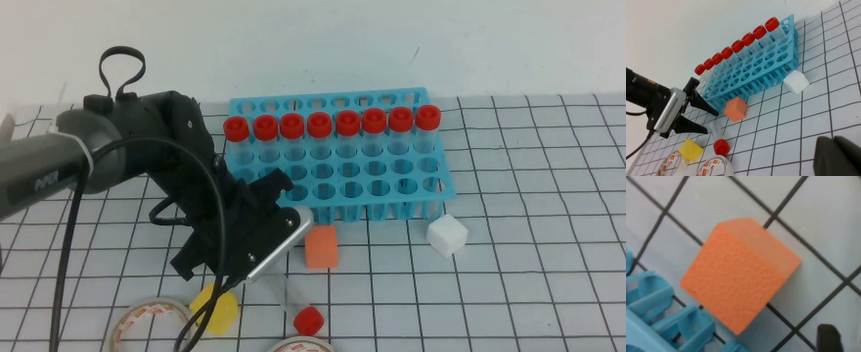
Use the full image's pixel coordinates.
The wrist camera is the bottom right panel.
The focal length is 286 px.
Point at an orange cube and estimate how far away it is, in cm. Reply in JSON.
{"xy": [739, 280], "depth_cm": 12.4}
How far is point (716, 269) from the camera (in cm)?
12.6
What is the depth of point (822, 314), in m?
0.154
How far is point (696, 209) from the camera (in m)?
0.162
